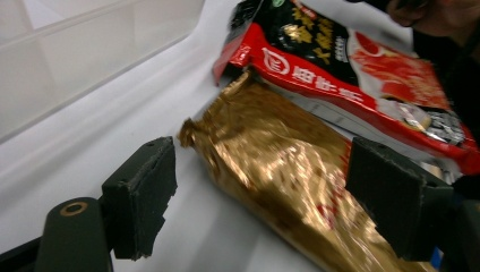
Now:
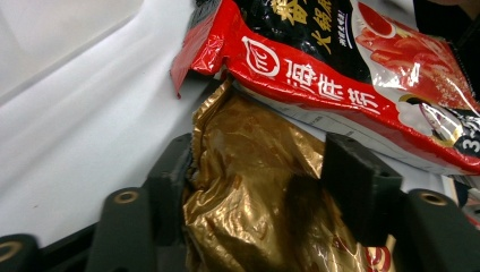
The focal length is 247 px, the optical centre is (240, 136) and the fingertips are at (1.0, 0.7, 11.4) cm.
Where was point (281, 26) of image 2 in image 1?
[291, 43]
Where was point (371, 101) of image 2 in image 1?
[357, 97]
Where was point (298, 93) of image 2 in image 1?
[300, 85]
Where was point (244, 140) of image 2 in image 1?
[255, 109]
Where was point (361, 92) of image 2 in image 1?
[350, 90]
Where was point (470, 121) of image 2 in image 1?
[437, 116]
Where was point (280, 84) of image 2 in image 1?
[288, 78]
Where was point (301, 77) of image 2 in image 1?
[304, 77]
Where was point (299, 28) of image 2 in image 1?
[305, 45]
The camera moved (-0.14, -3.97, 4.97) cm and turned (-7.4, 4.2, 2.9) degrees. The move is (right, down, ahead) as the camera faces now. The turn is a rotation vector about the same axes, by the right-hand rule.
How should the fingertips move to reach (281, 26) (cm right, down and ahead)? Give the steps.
Match in image 1: (291, 43)
Lens distortion: small
Corrected for the turn = (291, 43) rotated by (7.4, -4.2, -2.9) degrees = (269, 4)
Shift in y = 4 - 26 = -22 px
Pixels from centre = 4 - 136 = -132 px
Depth = (focal length * move down - pixels from centre * move ahead) / shift = (247 * (-3.97) - (-132) * 4.97) / (-22) = (-980.59 - (-656.04)) / (-22) = -324.55 / (-22) = 14.8 cm
Right of the camera = (x - centre x) * depth / focal length = (281 - 240) * 14.8 / 247 = 2.5 cm
Down from the camera = (y - centre y) * depth / focal length = (26 - 136) * 14.8 / 247 = -6.6 cm
From the fingertips = (right, down, depth) - fingertips = (2.5, -6.6, 14.8) - (1.0, 0.7, 11.4) = (1.5, -7.3, 3.4) cm
If I closed now, would that point be between the fingertips? no
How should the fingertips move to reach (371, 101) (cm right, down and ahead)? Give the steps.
Match in image 1: (357, 97)
Lens distortion: small
Corrected for the turn = (357, 97) rotated by (7.4, -4.2, -2.9) degrees = (336, 60)
Shift in y = 60 - 101 = -41 px
Pixels from centre = 60 - 136 = -76 px
Depth = (focal length * move down - pixels from centre * move ahead) / shift = (247 * (-3.97) - (-76) * 4.97) / (-41) = (-980.59 - (-377.72)) / (-41) = -602.87 / (-41) = 14.7 cm
Right of the camera = (x - centre x) * depth / focal length = (371 - 240) * 14.7 / 247 = 7.8 cm
Down from the camera = (y - centre y) * depth / focal length = (101 - 136) * 14.7 / 247 = -2.1 cm
From the fingertips = (right, down, depth) - fingertips = (7.8, -2.1, 14.7) - (1.0, 0.7, 11.4) = (6.8, -2.8, 3.3) cm
If I closed now, would that point be between the fingertips? no
